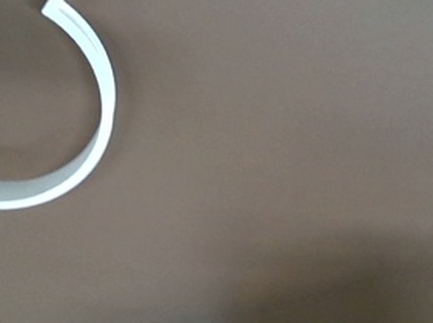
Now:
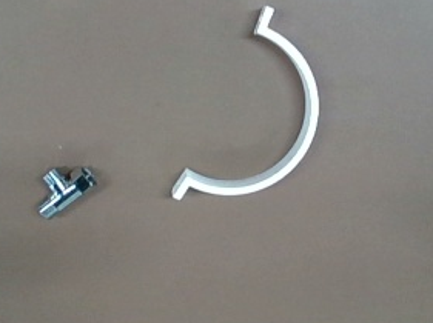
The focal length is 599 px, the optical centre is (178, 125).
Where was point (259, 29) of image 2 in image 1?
[48, 8]
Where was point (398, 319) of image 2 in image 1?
out of view
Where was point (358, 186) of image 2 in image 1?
[149, 220]
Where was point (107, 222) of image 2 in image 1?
out of view
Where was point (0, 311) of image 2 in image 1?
out of view
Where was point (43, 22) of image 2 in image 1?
out of view
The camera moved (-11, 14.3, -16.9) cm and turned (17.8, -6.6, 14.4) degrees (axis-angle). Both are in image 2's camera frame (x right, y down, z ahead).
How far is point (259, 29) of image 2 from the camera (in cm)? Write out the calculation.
In image 1: (48, 8)
Lens distortion: small
With the camera's turn undone = (48, 8) rotated by (-17.8, 6.6, -14.4) degrees = (118, 221)
Parallax in y = 221 - 29 = 192 px
Pixels from centre = 221 - 125 = 96 px
Depth = (focal length · move down - pixels from centre · move ahead) / parallax = (599 · 14.3 - 96 · (-16.9)) / 192 = (8565.7 - (-1622.4)) / 192 = 10188.1 / 192 = 53.1 cm
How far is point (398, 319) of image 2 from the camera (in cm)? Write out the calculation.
In image 1: out of view, so can't triangulate
Depth ≈ 59.5 cm
